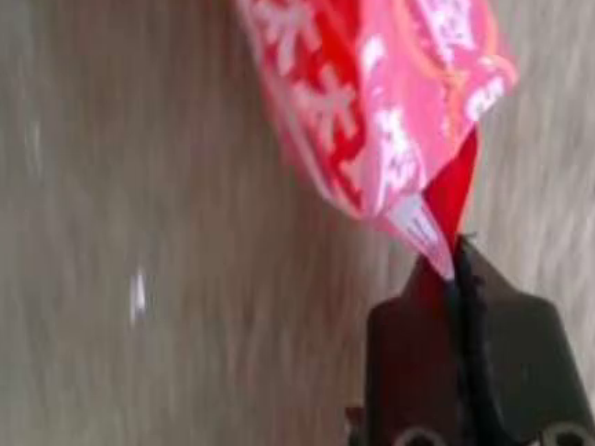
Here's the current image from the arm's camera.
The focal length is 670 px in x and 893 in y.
**Question:** Camera-to-point at (554, 260) range in cm? Leave out the unit.
**Answer:** 14.9

**Question:** Calculate the distance from the point at (137, 131) to the point at (142, 35). In cm, please. Leave out the unit.
**Answer:** 1.3

**Question:** Distance of the point at (11, 18) from the lens in cm? Leave out the unit.
**Answer:** 12.0

**Question:** Now find how far the point at (592, 178) is from the point at (47, 336). In cm, please. Leave out the unit.
**Answer:** 12.0

**Question:** Looking at this photo, what's the depth of the point at (462, 259) in cm? Leave out the unit.
**Answer:** 12.9

